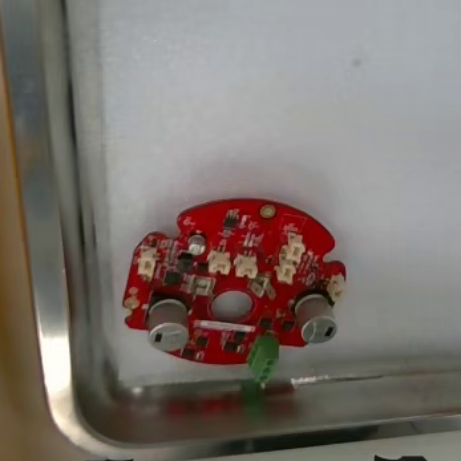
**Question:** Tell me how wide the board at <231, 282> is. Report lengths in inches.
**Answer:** roughly 3.6 inches

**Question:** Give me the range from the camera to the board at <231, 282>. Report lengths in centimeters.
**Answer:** About 21.9 centimeters from the camera.

